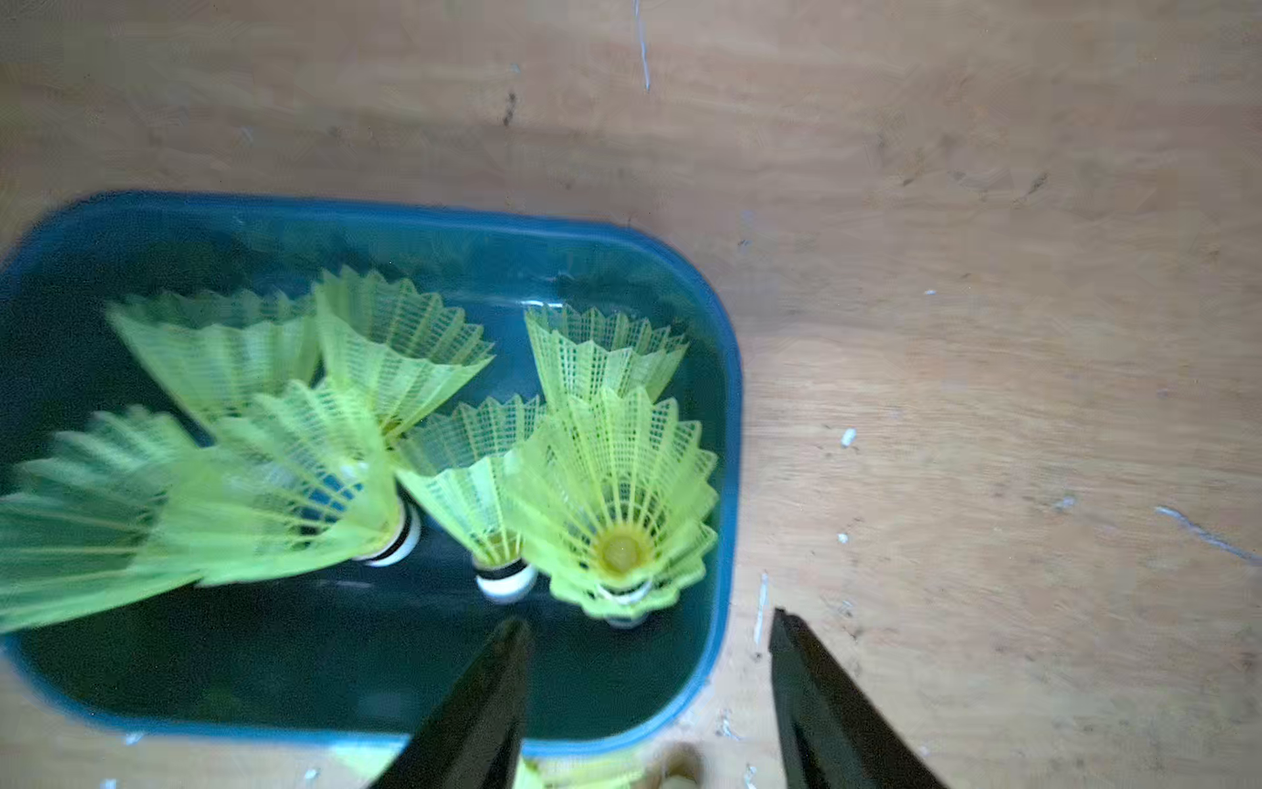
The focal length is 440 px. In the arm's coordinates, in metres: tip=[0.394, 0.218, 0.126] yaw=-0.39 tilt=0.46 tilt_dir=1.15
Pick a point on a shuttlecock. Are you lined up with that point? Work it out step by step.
Shuttlecock: pixel (615, 497)
Where the gripper would land: (635, 564)
Gap right in the image ≈ -0.007 m
Gap up in the image ≈ 0.019 m
Image right, in the arm's axes = (cos(yaw), sin(yaw)) = (cos(-0.39), sin(-0.39)) = (0.925, -0.380)
Image up, in the arm's axes = (-sin(yaw), cos(yaw)) = (0.380, 0.925)
Move = gap right · image right + gap up · image up = -0.007 · (0.925, -0.380) + 0.019 · (0.380, 0.925) = (0.001, 0.020) m
Goal = tip + move = (0.394, 0.218) + (0.001, 0.020) = (0.395, 0.238) m
Distance to move = √(0.001² + 0.020²) = 0.02002 m
Lined up (within 0.02 m)? 0.02002 ≥ 0.02, so no
